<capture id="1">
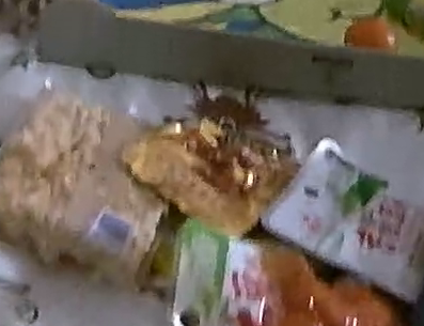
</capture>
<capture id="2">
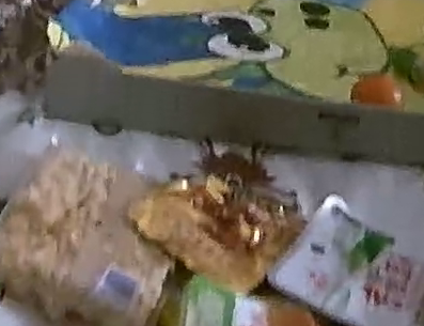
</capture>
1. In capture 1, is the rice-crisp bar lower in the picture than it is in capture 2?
no
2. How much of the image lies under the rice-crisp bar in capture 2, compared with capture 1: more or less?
less
